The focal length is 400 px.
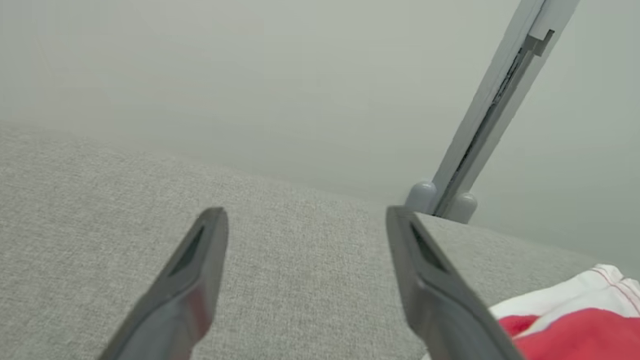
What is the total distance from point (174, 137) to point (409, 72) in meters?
0.378

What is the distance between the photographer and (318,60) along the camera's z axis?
1.876ft

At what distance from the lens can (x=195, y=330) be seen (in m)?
0.081

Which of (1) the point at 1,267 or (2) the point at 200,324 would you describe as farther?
(1) the point at 1,267

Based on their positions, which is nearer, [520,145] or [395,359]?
[395,359]

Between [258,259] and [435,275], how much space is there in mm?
164

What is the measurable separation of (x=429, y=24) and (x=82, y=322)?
1.715ft

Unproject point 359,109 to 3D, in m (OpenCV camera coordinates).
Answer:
(0.061, -0.105, 0.606)

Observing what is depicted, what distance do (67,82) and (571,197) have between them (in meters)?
0.828

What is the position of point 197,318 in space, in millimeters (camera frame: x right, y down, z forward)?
(-25, 28, 81)

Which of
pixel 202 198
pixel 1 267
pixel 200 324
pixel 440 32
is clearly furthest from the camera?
pixel 440 32

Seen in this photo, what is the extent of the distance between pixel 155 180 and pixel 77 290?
4.31 inches

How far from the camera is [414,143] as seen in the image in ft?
2.067

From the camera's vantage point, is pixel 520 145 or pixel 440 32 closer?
pixel 440 32

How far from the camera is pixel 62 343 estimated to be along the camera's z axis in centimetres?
15.9

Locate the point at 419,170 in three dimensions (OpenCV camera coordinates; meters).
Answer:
(0.163, -0.016, 0.654)

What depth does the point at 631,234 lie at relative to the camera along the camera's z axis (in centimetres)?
68.6

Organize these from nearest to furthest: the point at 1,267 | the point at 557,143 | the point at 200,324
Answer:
1. the point at 200,324
2. the point at 1,267
3. the point at 557,143

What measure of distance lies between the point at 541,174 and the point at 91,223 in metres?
0.642

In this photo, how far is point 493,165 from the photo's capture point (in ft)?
2.105

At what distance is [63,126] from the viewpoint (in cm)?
64.5

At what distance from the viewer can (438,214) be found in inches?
27.57

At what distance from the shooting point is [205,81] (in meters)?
0.595
